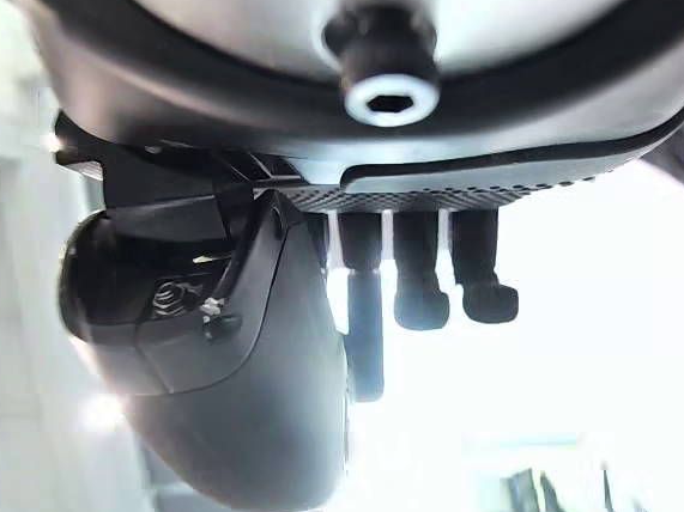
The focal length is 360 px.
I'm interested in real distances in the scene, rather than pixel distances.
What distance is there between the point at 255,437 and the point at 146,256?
36mm

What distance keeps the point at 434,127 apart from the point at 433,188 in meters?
0.025

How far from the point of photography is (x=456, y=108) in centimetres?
5.0

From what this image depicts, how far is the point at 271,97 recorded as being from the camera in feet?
0.152

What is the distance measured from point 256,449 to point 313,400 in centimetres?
1.3

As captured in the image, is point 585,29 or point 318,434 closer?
point 585,29

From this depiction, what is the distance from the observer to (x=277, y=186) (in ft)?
0.225

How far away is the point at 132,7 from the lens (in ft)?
0.134

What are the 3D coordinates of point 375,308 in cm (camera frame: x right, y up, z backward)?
(1.2, -1.8, -12.3)

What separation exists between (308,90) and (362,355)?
0.302 feet

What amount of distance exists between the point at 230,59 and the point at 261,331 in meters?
0.038

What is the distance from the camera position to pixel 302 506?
0.241 ft

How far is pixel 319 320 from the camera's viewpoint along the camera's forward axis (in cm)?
7.3

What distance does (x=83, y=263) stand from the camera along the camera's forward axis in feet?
0.196

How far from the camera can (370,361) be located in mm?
120

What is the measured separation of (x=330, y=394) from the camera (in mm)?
77

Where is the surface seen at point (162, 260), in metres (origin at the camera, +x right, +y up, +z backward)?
(-0.030, -0.001, -0.062)

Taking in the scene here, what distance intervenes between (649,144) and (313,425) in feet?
0.254

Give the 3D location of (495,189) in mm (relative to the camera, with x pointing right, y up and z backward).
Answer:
(33, 14, -77)

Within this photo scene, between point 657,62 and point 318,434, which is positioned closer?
point 657,62
